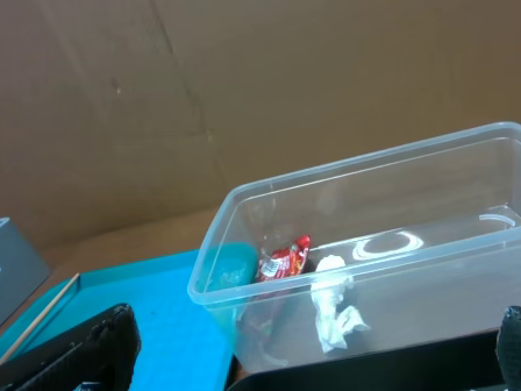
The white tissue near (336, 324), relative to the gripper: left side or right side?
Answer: Right
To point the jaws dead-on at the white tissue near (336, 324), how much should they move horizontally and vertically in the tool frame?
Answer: Right 0.014m, then down 0.144m
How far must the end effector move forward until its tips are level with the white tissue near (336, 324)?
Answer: 0.147m
